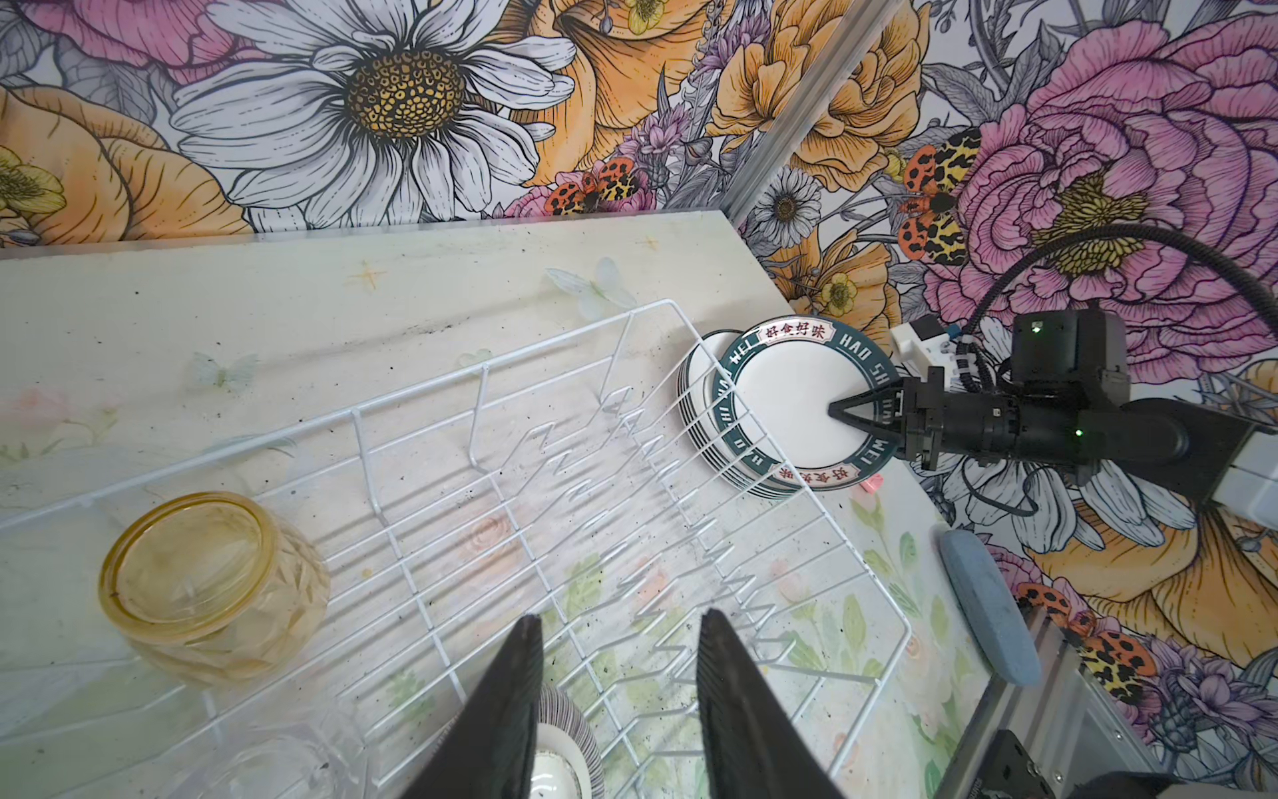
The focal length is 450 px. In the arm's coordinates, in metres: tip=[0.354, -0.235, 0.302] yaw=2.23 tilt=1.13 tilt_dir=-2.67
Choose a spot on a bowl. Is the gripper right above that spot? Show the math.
Bowl: at (554, 754)
Where the gripper would land: (459, 708)
Error right in the picture ≈ 0.045 m
Error up in the picture ≈ -0.022 m
Picture right, in the arm's axes = (cos(yaw), sin(yaw)) = (cos(2.23), sin(2.23)) = (-0.612, 0.790)
Picture up, in the arm's axes = (-sin(yaw), cos(yaw)) = (-0.790, -0.612)
Move = error right × picture right + error up × picture up = 0.045 × (-0.612, 0.790) + (-0.022) × (-0.790, -0.612) = (-0.010, 0.049) m
Goal = tip + move = (0.354, -0.235) + (-0.010, 0.049) = (0.344, -0.186) m
Length of the move = √((-0.010)² + 0.049²) = 0.050 m
Lined up (within 0.02 m)? 0.050 ≥ 0.02, so no
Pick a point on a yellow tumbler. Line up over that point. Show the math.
Yellow tumbler: at (208, 587)
Where the gripper would land: (459, 708)
Error right in the picture ≈ -0.131 m
Error up in the picture ≈ 0.037 m
Picture right, in the arm's axes = (cos(yaw), sin(yaw)) = (cos(2.23), sin(2.23)) = (-0.612, 0.790)
Picture up, in the arm's axes = (-sin(yaw), cos(yaw)) = (-0.790, -0.612)
Move = error right × picture right + error up × picture up = -0.131 × (-0.612, 0.790) + 0.037 × (-0.790, -0.612) = (0.051, -0.126) m
Goal = tip + move = (0.354, -0.235) + (0.051, -0.126) = (0.405, -0.361) m
Length of the move = √(0.051² + (-0.126)²) = 0.136 m
Lined up already (within 0.02 m)? 0.136 ≥ 0.02, so no
